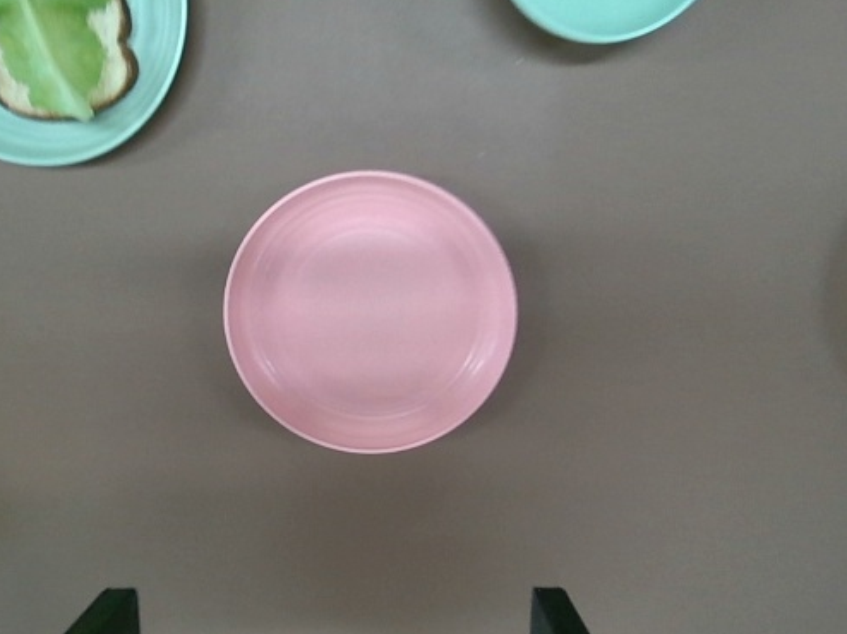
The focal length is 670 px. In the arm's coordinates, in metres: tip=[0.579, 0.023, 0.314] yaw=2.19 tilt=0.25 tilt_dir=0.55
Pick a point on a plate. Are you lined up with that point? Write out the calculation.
Plate: pixel (369, 311)
Going straight down, the gripper lands at: (371, 286)
Gap right in the picture ≈ -0.001 m
Gap up in the picture ≈ -0.017 m
Picture right, in the arm's axes = (cos(yaw), sin(yaw)) = (cos(2.19), sin(2.19)) = (-0.580, 0.814)
Picture up, in the arm's axes = (-sin(yaw), cos(yaw)) = (-0.814, -0.580)
Move = gap right * picture right + gap up * picture up = -0.001 * (-0.580, 0.814) + (-0.017) * (-0.814, -0.580) = (0.014, 0.009) m
New position = tip + move = (0.579, 0.023) + (0.014, 0.009) = (0.593, 0.032) m
Distance to move = sqrt(0.014^2 + 0.009^2) = 0.017 m
Lined up (within 0.02 m)? 0.017 < 0.02, so yes
